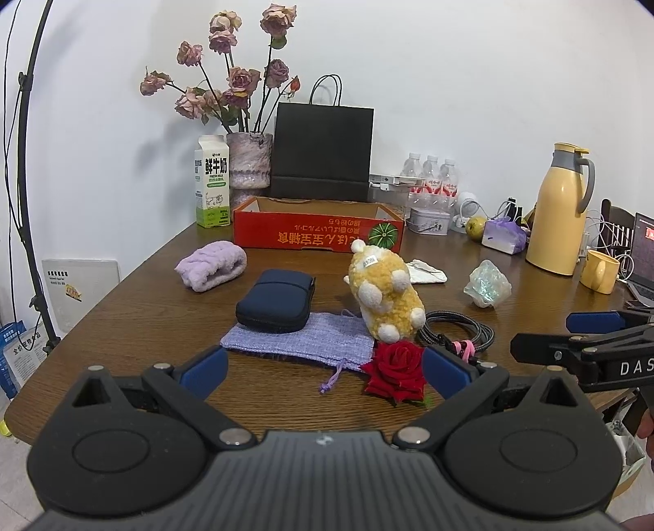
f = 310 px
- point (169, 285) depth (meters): 0.391
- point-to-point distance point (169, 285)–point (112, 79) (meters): 0.846
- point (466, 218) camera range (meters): 0.883
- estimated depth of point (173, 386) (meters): 0.079
